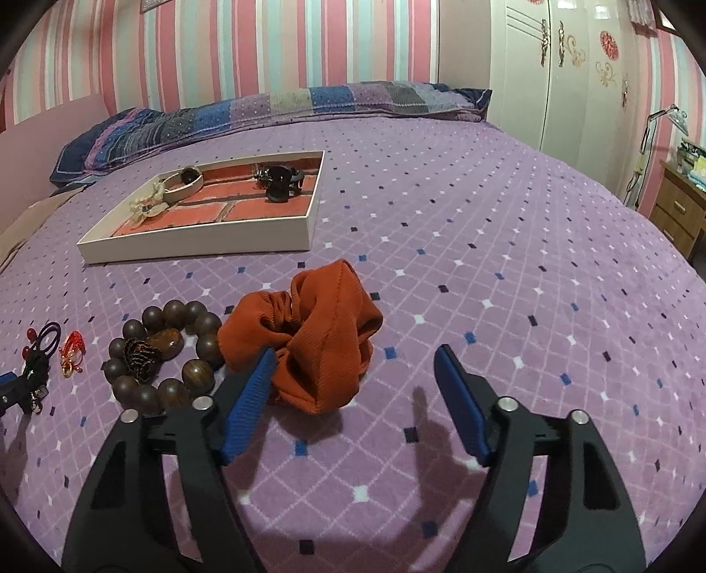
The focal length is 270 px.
1. Say the depth of the orange scrunchie seen at column 318, row 335. Give it in inches. Just the number.
3.6
2. Does the surface at column 317, row 215 appear closer to the camera than the surface at column 221, row 128 in this picture? Answer yes or no.
yes
3. Depth reading at the surface at column 479, row 423 in inches? Just the number.
2.6
4. Distance from camera to the surface at column 365, row 63 minus distance to the surface at column 174, row 400: what is it in inches? Just the number.
45.0
